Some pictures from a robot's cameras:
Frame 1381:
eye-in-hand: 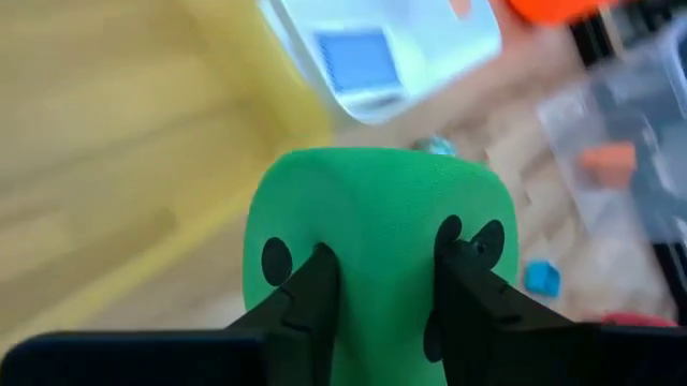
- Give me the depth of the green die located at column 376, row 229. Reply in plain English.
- I'd estimate 8.5cm.
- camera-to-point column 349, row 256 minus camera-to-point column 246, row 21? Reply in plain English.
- Approximately -12.8cm.
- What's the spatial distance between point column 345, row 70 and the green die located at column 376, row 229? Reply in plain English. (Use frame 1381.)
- Estimated: 22.7cm.
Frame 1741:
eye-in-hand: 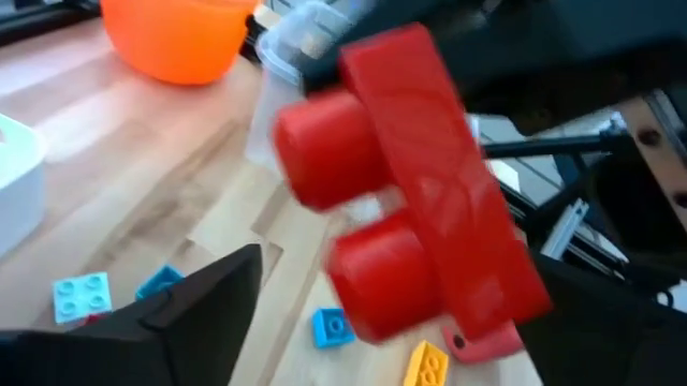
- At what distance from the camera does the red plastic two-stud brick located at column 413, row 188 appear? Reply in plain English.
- 6.8cm or so.
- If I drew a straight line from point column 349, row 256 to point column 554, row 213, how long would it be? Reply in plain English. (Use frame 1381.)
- I get 45.6cm.
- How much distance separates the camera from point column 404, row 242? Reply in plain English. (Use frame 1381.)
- 8.6cm or so.
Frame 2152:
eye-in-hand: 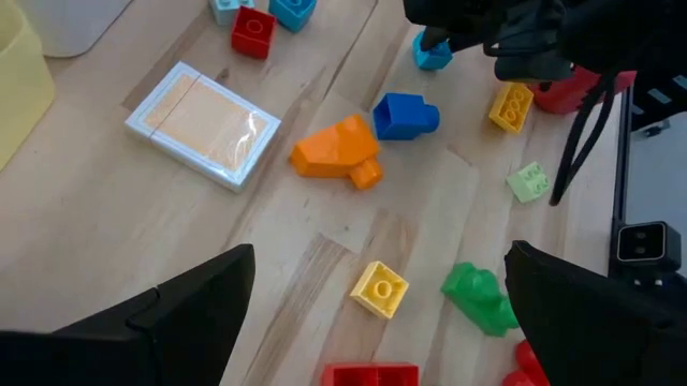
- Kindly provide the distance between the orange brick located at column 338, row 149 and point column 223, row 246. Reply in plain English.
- Around 11.5cm.
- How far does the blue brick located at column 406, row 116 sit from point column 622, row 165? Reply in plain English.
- They're about 33.4cm apart.
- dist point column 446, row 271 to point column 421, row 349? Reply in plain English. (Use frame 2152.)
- It's about 7.0cm.
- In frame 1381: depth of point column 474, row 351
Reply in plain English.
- 6.6cm from the camera.
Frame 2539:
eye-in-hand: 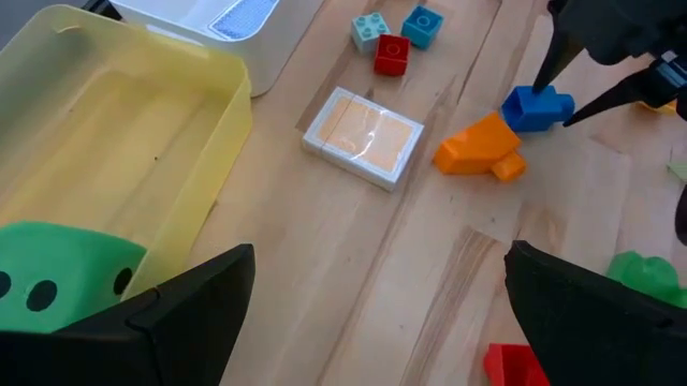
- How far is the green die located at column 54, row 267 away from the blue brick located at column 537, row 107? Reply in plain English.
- About 37.8cm.
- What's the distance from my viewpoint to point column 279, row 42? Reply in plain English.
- Around 31.5cm.
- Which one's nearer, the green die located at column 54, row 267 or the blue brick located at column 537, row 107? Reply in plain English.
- The green die, it seems.
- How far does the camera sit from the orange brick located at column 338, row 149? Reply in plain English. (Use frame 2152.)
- Roughly 27.8cm from the viewpoint.
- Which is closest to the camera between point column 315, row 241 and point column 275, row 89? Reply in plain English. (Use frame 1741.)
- Point column 275, row 89, I think.
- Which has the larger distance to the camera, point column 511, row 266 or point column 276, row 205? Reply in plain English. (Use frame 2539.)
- Probably point column 276, row 205.
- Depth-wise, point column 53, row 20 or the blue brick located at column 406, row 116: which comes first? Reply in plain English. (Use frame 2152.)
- I'd say point column 53, row 20.
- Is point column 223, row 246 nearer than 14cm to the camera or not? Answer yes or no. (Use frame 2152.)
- no
